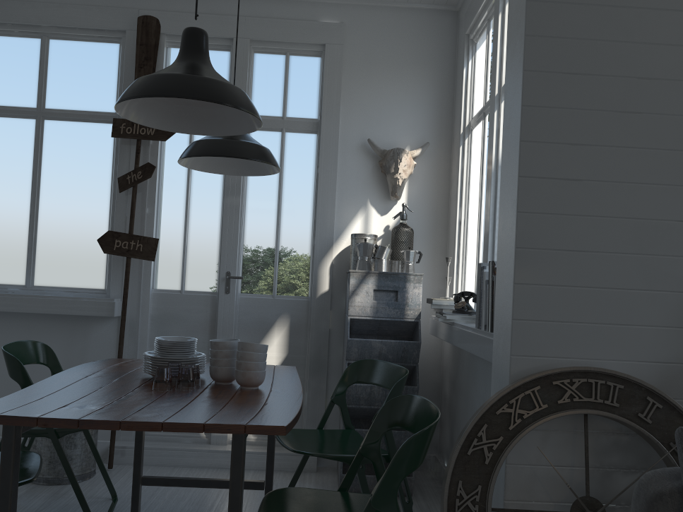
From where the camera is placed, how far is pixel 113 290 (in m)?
4.84

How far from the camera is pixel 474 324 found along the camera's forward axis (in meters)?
3.65

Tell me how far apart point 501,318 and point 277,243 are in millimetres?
2554

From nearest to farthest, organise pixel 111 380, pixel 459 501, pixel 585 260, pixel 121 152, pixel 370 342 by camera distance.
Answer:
1. pixel 459 501
2. pixel 585 260
3. pixel 111 380
4. pixel 370 342
5. pixel 121 152

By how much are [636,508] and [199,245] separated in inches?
145

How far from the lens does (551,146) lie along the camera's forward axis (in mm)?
2605

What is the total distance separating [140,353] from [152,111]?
2401mm

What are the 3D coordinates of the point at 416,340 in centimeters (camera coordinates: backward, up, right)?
(-431, -58, 52)

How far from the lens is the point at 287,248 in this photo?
497cm

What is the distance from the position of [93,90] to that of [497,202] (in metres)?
3.32

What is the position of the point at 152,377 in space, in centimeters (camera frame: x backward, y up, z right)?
(-303, -59, -91)

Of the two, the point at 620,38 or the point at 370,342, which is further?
the point at 370,342

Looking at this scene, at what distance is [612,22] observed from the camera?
8.64 ft

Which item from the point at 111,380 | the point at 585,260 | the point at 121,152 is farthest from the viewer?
the point at 121,152

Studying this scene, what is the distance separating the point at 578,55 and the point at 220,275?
3118 millimetres

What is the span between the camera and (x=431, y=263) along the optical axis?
4.93 metres

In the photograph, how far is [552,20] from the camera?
103 inches

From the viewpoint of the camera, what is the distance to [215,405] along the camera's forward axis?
2446 millimetres

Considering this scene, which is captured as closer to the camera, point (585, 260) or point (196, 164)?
point (585, 260)

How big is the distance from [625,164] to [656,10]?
0.66m

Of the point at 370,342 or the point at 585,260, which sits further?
the point at 370,342

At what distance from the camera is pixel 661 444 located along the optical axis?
95.7 inches

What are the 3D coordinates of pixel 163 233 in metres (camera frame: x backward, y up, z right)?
(-4.95, 0.18, -1.40)
